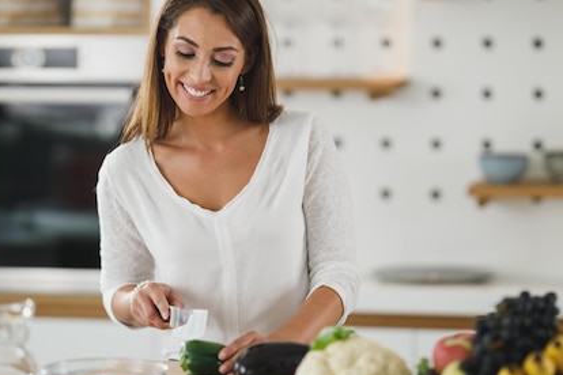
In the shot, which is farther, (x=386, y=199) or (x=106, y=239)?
(x=386, y=199)

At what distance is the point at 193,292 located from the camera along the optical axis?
2459 millimetres

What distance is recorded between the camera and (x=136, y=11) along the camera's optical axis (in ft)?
12.3

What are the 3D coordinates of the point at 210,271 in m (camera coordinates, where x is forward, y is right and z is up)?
(2.45, -0.14, -0.17)

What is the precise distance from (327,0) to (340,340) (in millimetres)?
2304

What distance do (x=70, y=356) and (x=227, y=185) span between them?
1425mm

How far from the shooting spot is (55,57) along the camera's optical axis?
147 inches

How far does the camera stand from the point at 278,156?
248cm

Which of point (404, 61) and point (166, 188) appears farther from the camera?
point (404, 61)

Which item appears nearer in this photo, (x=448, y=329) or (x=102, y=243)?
(x=102, y=243)

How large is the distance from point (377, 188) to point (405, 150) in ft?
0.52

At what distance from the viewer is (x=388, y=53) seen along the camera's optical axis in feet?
13.2

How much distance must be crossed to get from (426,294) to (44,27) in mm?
1446

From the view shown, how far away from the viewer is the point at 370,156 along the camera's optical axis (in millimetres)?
4052

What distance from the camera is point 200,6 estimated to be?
235cm

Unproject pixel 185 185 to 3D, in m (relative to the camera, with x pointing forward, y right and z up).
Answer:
(2.48, -0.20, 0.00)

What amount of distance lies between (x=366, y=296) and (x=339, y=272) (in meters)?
1.23

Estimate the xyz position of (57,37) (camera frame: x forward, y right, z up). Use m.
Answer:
(3.74, -0.69, 0.46)

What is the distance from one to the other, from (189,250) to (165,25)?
0.45 meters

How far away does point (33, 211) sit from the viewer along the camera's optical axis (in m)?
3.79

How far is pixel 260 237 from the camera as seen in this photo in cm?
244
